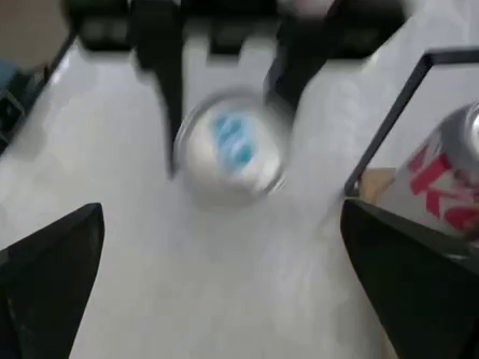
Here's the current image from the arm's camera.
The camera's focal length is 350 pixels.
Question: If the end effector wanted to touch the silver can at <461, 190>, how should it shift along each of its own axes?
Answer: right 13.3cm; down 2.1cm; forward 7.1cm

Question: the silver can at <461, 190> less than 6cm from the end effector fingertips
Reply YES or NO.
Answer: NO

